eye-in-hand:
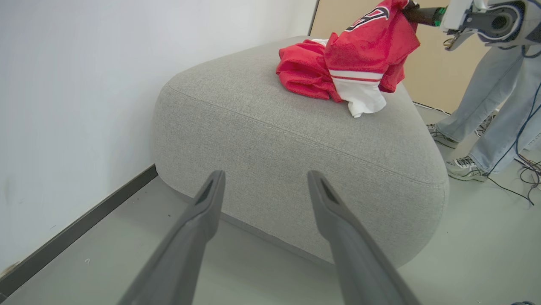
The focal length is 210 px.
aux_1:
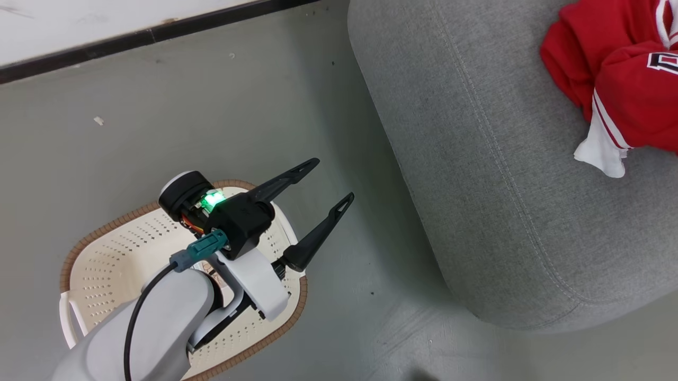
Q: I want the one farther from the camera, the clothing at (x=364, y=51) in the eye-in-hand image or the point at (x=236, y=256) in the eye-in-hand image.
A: The point at (x=236, y=256) in the eye-in-hand image is further.
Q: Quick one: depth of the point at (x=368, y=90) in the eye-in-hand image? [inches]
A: Approximately 12.0 inches.
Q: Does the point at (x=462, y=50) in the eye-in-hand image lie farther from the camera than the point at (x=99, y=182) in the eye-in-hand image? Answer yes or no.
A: Yes
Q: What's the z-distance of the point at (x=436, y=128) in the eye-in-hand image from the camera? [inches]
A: It's 45.7 inches away.
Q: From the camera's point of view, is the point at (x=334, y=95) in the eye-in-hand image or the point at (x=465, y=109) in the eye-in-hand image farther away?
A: My answer is the point at (x=465, y=109) in the eye-in-hand image.
